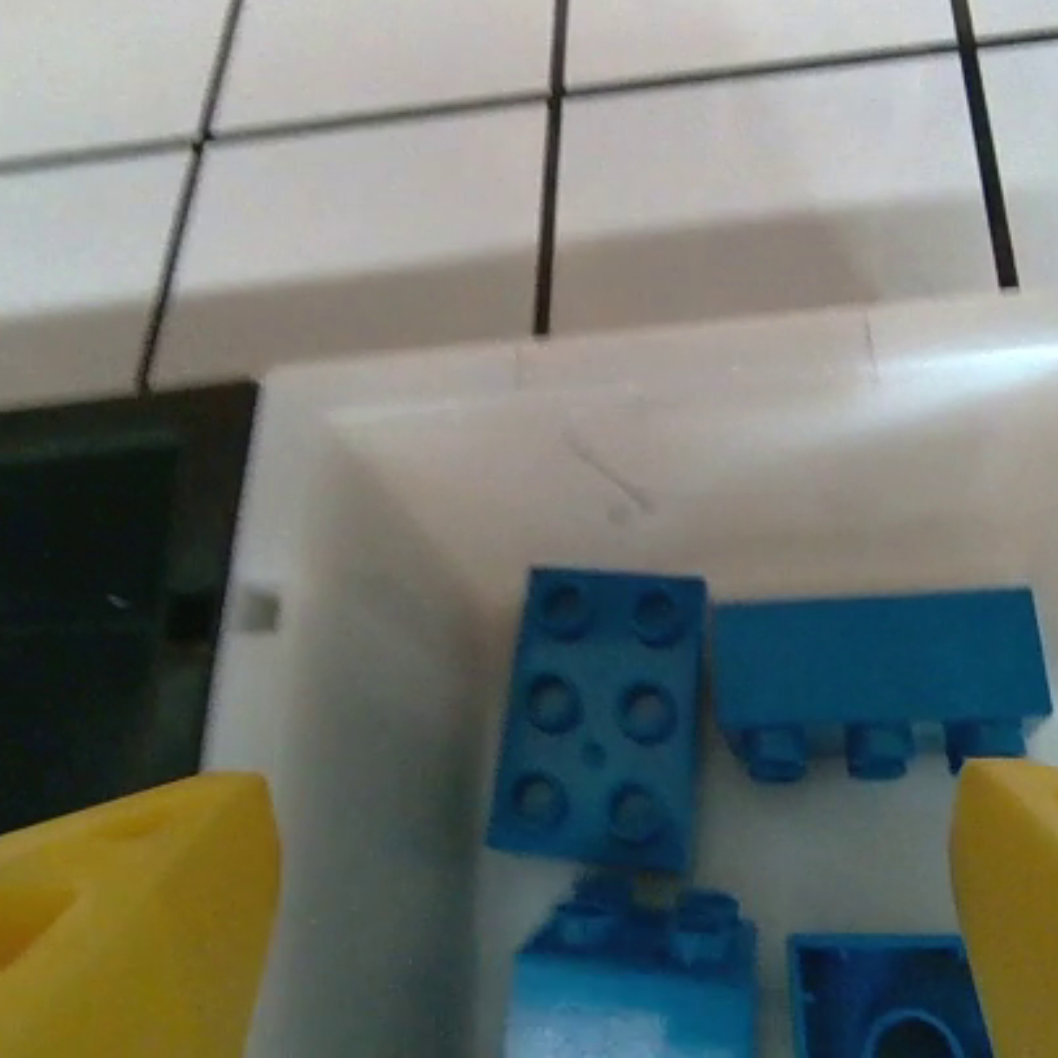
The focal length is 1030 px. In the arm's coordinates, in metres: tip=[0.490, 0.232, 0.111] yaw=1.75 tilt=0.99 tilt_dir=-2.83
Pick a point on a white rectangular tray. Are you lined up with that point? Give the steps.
White rectangular tray: at (405, 512)
Going straight down, the gripper lands at: (703, 900)
Gap right in the image: about -0.037 m
Gap up in the image: about 0.051 m
Image right, in the arm's axes = (cos(yaw), sin(yaw)) = (cos(1.75), sin(1.75)) = (-0.178, 0.984)
Image up, in the arm's axes = (-sin(yaw), cos(yaw)) = (-0.984, -0.178)
Move = gap right * image right + gap up * image up = -0.037 * (-0.178, 0.984) + 0.051 * (-0.984, -0.178) = (-0.044, -0.045) m
New position = tip + move = (0.490, 0.232) + (-0.044, -0.045) = (0.446, 0.187) m
Length of the move = sqrt((-0.044)^2 + (-0.045)^2) = 0.063 m
Lined up (within 0.02 m)? 0.063 >= 0.02, so no
